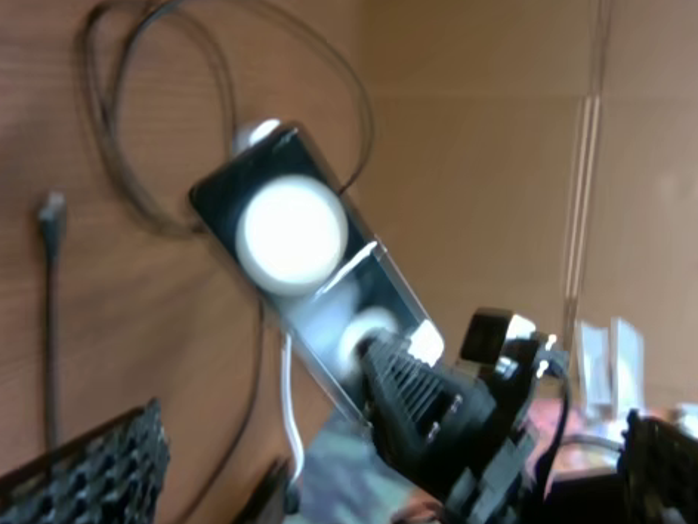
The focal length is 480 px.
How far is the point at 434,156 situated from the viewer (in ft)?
3.02

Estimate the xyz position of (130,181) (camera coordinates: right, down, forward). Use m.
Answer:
(-0.159, -0.060, 0.372)

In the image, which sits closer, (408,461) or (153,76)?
(408,461)

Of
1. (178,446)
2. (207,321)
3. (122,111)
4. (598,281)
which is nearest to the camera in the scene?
(122,111)

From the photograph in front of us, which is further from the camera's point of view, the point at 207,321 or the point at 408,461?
the point at 207,321

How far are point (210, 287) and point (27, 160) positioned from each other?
0.696 feet

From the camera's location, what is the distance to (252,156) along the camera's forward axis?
0.789ft

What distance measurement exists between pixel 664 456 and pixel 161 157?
1.317 feet

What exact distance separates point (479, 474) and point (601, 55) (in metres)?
0.82

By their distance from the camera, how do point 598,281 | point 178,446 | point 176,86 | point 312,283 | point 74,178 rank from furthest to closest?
point 598,281
point 178,446
point 176,86
point 74,178
point 312,283

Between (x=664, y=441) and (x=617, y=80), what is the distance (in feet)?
2.99

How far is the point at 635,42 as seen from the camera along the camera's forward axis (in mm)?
784

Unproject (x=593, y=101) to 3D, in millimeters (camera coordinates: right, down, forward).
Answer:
(443, -291, 824)

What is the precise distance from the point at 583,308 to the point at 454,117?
1.483 feet

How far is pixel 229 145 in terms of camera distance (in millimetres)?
499

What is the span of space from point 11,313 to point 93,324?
61 millimetres

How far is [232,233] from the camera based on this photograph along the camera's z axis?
238mm

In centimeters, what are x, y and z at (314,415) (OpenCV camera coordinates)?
(-5.4, 24.8, 78.8)

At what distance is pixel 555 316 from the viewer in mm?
928

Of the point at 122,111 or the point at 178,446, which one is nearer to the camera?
the point at 122,111

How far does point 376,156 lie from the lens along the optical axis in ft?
3.10

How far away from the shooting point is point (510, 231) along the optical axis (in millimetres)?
914

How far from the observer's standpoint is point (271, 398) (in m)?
0.63
